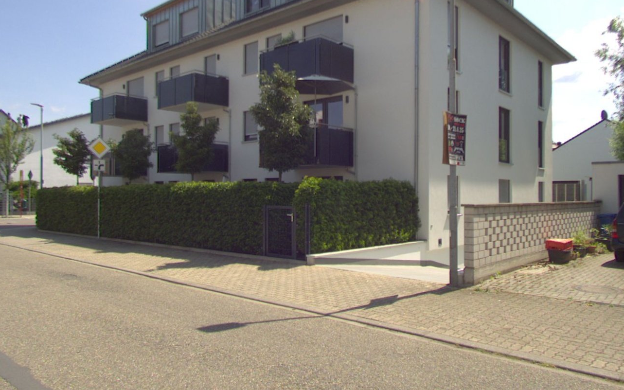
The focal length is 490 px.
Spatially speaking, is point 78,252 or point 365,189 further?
point 78,252

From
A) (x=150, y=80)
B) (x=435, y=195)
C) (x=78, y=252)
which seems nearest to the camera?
(x=78, y=252)

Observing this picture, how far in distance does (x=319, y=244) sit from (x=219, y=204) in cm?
335

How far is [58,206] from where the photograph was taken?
2038 cm

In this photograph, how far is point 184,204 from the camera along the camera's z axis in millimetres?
14076

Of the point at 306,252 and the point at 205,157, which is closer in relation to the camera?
the point at 306,252

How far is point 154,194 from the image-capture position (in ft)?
49.6

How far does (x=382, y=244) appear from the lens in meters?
12.8

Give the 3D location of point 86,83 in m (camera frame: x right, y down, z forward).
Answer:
(-13.64, -6.58, 29.15)

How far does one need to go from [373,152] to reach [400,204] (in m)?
2.63

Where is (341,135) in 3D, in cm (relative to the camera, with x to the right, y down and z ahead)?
(100, -196, 1632)

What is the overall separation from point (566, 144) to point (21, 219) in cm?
4218

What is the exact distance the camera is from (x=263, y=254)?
11.9m

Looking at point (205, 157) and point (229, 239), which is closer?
point (229, 239)

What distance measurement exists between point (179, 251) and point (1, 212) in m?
30.5

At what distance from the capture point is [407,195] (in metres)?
14.1

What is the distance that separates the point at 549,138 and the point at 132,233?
19.4 metres

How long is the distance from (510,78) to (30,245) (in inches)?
736

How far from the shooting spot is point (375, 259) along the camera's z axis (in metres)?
12.6

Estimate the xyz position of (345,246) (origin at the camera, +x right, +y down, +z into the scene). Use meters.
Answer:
(0.82, 1.22, 11.86)

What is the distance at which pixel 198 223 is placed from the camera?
13.8 meters

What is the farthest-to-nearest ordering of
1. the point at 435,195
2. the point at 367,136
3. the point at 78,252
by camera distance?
the point at 367,136, the point at 435,195, the point at 78,252

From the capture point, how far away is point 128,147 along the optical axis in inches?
719
